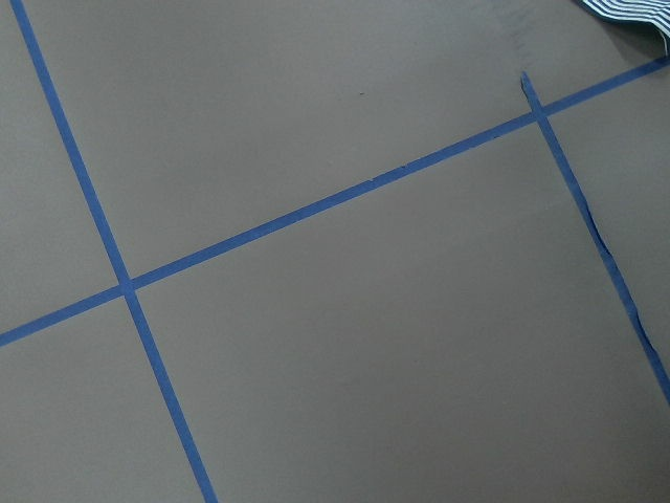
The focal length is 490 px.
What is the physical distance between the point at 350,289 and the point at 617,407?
260 millimetres

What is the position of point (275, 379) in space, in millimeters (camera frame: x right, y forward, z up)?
(-52, 427, -110)

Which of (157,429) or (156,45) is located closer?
(157,429)

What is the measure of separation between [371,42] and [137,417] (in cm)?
39.6

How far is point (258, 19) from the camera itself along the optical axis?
452 millimetres

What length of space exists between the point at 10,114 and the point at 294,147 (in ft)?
0.856

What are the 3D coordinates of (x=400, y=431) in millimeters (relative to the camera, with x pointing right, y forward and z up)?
(57, 426, -155)

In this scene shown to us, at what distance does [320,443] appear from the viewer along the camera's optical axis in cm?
42.4

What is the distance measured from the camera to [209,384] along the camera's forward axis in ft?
1.396

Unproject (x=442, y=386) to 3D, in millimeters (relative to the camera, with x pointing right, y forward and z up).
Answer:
(94, 430, -116)

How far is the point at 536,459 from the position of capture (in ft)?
1.401

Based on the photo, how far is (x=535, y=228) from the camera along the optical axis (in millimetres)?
443

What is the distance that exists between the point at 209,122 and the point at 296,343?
215 mm

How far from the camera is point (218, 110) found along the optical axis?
0.445 meters

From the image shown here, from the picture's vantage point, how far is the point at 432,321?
434mm

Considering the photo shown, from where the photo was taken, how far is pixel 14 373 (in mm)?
423

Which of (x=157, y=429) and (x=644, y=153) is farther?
(x=644, y=153)

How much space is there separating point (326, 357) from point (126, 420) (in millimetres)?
181

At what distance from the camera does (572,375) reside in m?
0.433

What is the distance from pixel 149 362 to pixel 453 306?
273 millimetres
